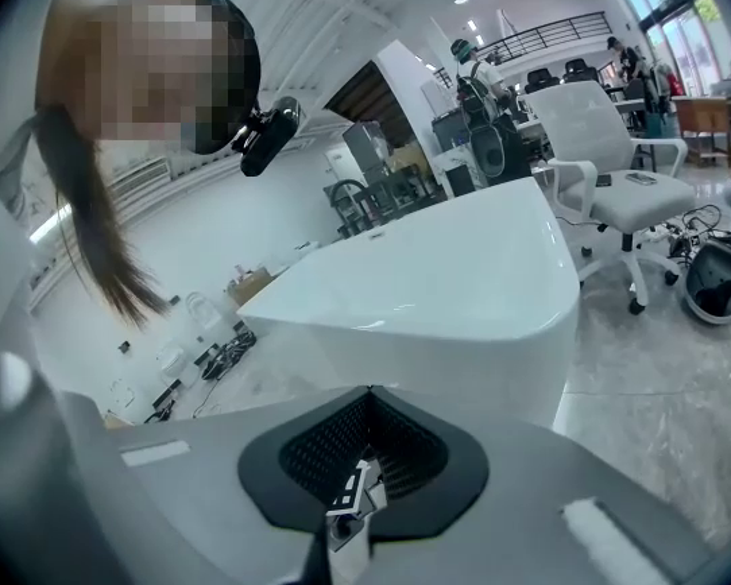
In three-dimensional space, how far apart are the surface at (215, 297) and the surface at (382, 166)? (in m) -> Around 3.58 meters
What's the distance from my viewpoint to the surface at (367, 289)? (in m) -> Around 1.23 meters
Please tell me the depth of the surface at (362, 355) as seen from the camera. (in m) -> Around 0.38 meters
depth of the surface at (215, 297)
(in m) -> Around 3.00 meters
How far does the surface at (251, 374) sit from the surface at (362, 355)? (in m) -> Around 1.71 meters
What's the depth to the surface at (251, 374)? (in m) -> Around 1.62 meters
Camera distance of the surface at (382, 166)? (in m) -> Around 3.14 meters
